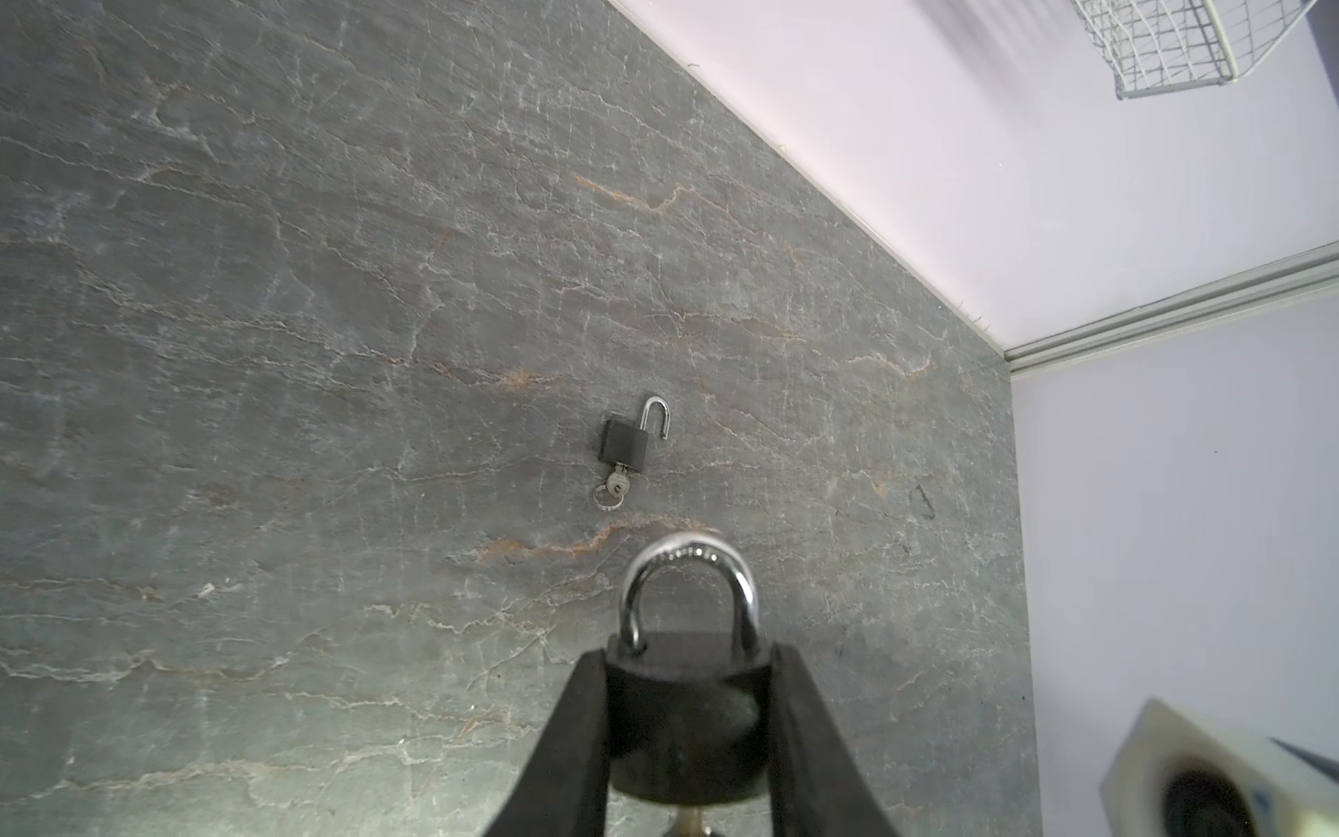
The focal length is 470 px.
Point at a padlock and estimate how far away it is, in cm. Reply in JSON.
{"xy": [685, 681], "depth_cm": 8.2}
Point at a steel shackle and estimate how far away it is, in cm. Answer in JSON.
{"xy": [685, 545], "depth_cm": 8.8}
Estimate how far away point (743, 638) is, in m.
0.09
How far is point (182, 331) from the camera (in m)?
0.23
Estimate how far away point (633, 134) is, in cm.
41.9
